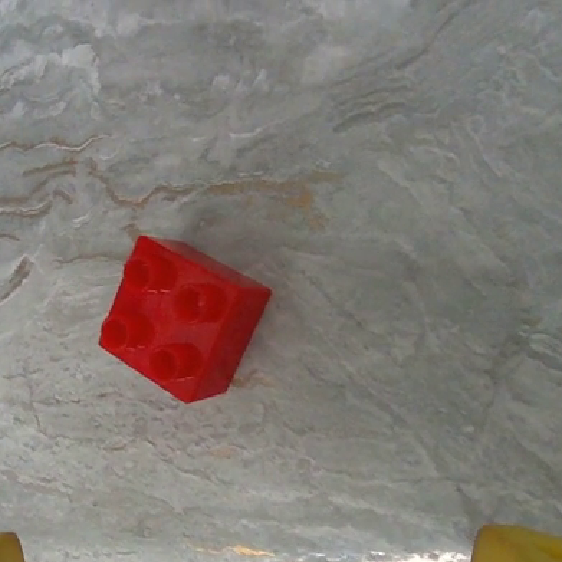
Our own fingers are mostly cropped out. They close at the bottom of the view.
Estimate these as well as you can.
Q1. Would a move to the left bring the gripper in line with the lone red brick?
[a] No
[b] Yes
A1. b

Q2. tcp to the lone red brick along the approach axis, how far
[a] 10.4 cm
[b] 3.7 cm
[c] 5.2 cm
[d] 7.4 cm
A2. c

